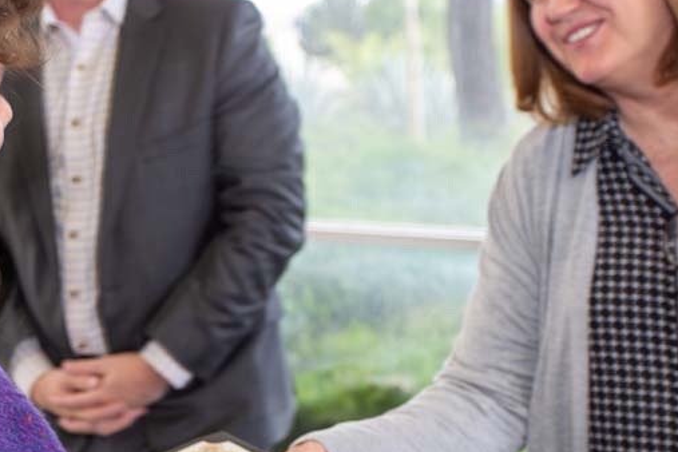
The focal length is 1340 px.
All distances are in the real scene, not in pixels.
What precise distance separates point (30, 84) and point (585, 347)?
47.8 inches

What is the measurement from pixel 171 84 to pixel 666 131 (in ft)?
3.19

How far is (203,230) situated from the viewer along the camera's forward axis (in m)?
2.46

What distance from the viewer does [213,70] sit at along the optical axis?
95.1 inches

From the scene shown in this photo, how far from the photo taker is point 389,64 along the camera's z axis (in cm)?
404

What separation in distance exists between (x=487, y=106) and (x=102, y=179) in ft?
5.86

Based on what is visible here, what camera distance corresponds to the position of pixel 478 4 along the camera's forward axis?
12.7 ft

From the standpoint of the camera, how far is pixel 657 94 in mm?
1740

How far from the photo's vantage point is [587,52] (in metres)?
1.71

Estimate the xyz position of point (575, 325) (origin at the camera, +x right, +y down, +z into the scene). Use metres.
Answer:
(0.29, 0.12, 1.66)

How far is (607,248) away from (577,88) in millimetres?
245

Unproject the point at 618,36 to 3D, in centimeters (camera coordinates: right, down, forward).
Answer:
(34, -23, 170)

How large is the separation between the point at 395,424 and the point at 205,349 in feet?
2.35

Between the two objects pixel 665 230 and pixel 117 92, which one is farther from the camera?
pixel 117 92

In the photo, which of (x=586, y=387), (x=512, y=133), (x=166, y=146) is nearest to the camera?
(x=586, y=387)

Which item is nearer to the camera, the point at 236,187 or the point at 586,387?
the point at 586,387

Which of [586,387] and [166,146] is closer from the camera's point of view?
[586,387]

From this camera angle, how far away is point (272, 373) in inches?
100

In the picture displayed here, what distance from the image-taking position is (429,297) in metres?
4.08

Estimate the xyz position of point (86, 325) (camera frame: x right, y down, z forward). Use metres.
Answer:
(-0.46, 0.18, 2.41)

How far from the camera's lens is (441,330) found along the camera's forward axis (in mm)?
4067

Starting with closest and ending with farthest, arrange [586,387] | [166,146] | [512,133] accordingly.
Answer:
[586,387]
[166,146]
[512,133]

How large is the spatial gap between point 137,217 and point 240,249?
0.19 meters
